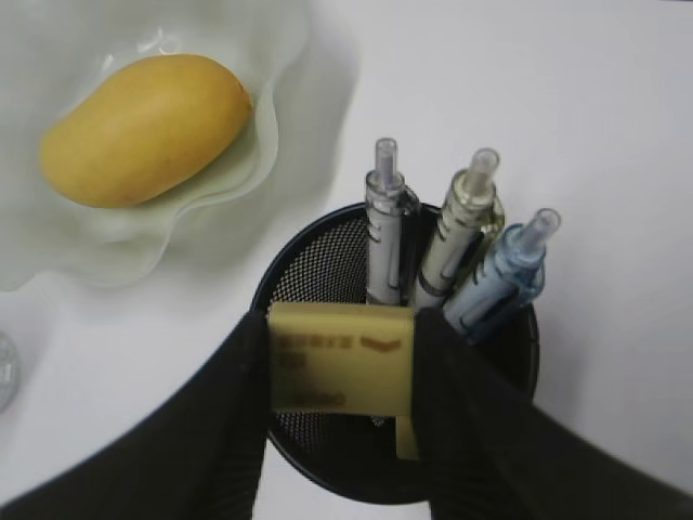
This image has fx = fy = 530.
How far is the point at [476, 479] from me, looking through this camera? (in cm) A rough figure will do. Return JSON.
Answer:
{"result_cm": 7}
Camera distance of the eraser at [340, 373]? (in cm) A rough figure will do. Return JSON.
Answer:
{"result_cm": 12}
Measure the straight-line distance from the holder at [325, 454] to the point at [507, 167]. (in cm) A rough figure will do. Return JSON.
Answer:
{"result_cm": 16}
Depth reading at the holder at [325, 454]? (in cm) A rough figure will do. Return JSON.
Answer:
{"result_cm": 15}
Where along the depth axis is the point at [507, 167], counting from the camera? (in cm) A rough figure will do. Return JSON.
Answer:
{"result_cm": 25}
